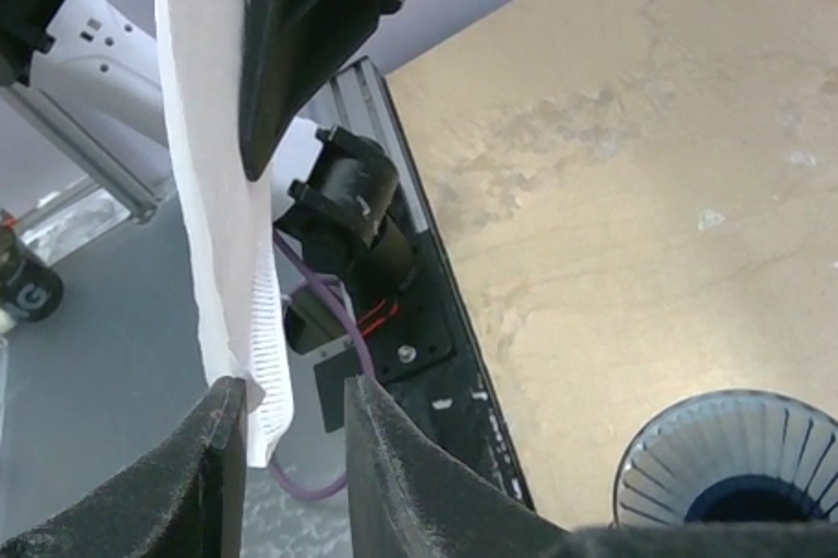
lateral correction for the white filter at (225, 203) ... left
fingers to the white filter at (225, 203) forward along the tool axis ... 4 cm
